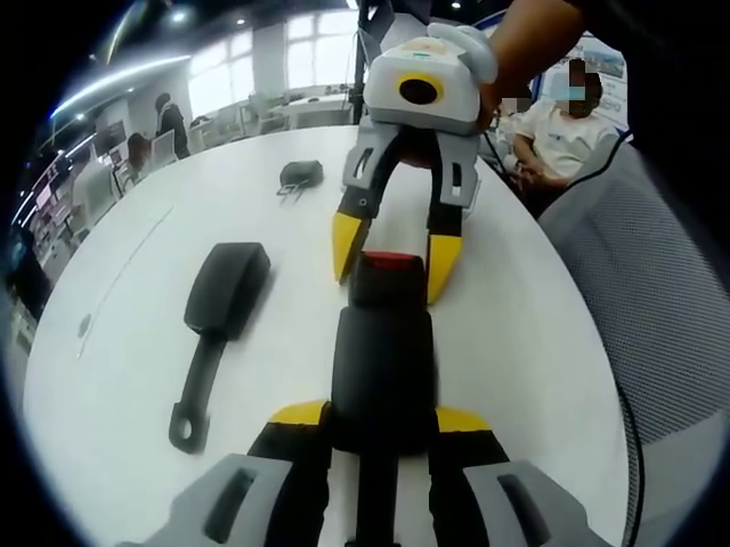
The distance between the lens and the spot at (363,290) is 0.146 m.
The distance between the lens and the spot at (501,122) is 1.416 m.
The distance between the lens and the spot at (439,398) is 0.128 m.
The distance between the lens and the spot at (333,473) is 0.099 m.
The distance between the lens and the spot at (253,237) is 0.220 m.
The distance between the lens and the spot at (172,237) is 0.230 m.
